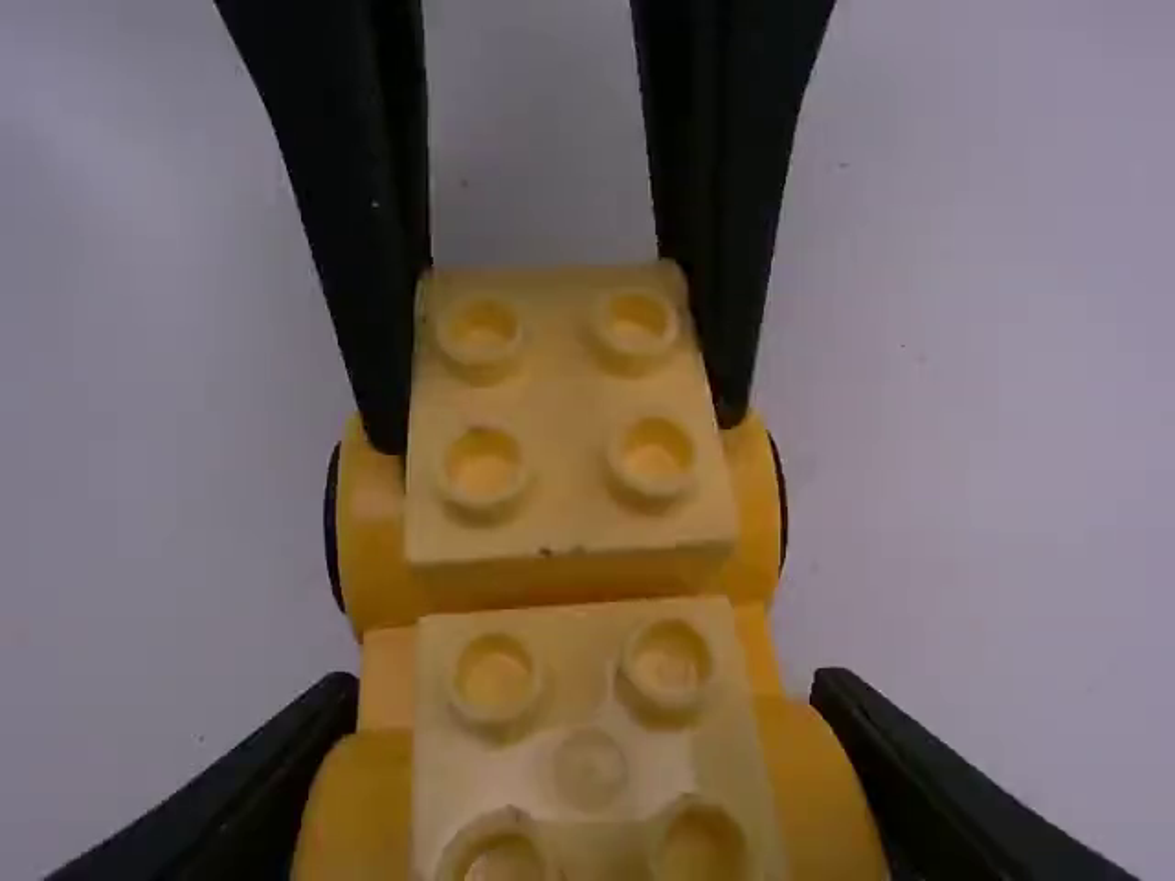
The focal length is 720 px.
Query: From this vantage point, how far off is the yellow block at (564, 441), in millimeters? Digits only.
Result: 73
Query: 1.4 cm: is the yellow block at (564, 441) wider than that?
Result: yes
